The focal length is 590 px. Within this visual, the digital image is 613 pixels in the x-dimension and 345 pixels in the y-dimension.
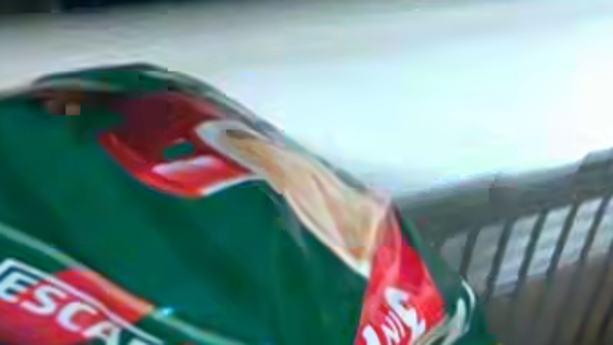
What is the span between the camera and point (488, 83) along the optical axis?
1.885ft

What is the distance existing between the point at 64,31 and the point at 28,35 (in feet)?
0.088

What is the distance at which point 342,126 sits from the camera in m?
0.534

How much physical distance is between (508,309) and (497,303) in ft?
0.071

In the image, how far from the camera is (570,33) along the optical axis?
58.2cm

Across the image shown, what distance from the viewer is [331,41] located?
49.7 centimetres

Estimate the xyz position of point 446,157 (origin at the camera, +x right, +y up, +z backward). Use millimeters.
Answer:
(139, 13, -600)

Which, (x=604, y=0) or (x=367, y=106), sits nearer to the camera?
(x=367, y=106)

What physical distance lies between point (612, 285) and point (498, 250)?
0.621ft

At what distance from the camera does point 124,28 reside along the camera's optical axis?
45.3 centimetres

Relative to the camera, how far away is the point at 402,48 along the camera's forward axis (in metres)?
0.521

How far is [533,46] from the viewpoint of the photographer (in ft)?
1.880

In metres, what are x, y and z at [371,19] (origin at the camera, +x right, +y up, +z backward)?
(0.053, 0.125, -0.504)

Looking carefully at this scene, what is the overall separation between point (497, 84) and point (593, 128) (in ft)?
0.550

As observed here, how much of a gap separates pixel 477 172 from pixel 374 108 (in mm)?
160

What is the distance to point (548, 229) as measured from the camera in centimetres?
51.9

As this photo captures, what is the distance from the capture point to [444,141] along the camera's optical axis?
1.928ft

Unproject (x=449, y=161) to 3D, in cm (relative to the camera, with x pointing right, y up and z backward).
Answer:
(14.4, 1.0, -60.6)

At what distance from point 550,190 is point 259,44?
26.6cm

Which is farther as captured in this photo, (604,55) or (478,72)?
(604,55)
